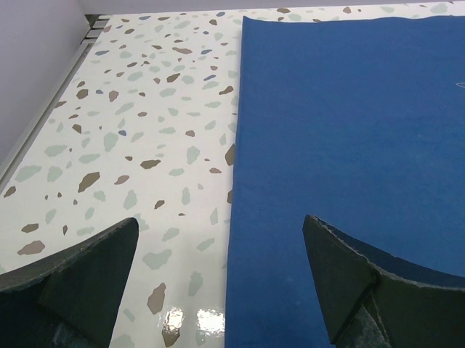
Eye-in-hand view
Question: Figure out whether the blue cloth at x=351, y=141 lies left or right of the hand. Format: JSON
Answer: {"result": "right"}

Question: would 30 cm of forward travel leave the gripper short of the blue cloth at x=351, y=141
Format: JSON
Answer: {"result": false}

